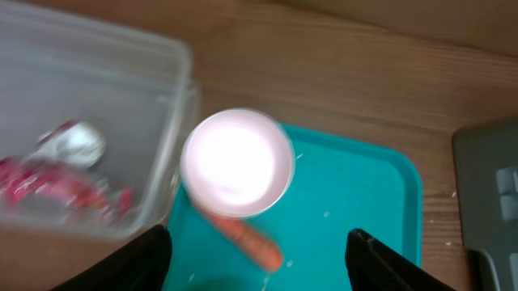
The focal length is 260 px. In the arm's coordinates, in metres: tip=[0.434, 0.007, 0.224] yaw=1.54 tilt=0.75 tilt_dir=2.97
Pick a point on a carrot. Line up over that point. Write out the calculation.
Carrot: pixel (254, 243)
Where the gripper would land: (232, 228)
Gap right in the picture ≈ 0.024 m
Gap up in the picture ≈ -0.015 m
Picture right, in the arm's axes = (cos(yaw), sin(yaw)) = (cos(1.54), sin(1.54)) = (0.031, 1.000)
Picture up, in the arm's axes = (-sin(yaw), cos(yaw)) = (-1.000, 0.031)
Move = gap right × picture right + gap up × picture up = 0.024 × (0.031, 1.000) + (-0.015) × (-1.000, 0.031) = (0.016, 0.024) m
New position = tip + move = (0.434, 0.007) + (0.016, 0.024) = (0.450, 0.031) m
Length of the move = √(0.016² + 0.024²) = 0.029 m
Lined up before the move (within 0.02 m)? 0.029 ≥ 0.02, so no
